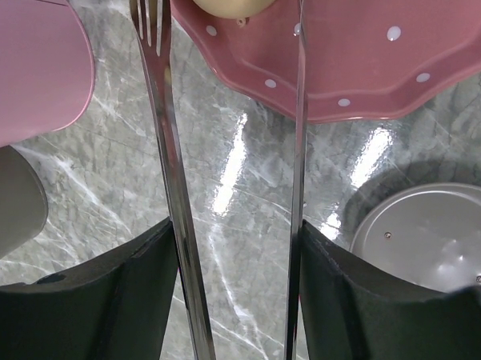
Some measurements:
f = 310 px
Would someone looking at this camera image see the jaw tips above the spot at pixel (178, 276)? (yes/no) yes
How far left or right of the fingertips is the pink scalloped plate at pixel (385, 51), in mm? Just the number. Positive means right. 80
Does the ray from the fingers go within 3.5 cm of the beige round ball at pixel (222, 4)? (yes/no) no
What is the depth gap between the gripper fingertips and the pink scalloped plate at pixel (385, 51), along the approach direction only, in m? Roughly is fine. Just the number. 0.09
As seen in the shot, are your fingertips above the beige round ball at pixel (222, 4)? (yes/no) no
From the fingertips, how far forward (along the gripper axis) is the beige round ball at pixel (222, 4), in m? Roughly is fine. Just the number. 0.09
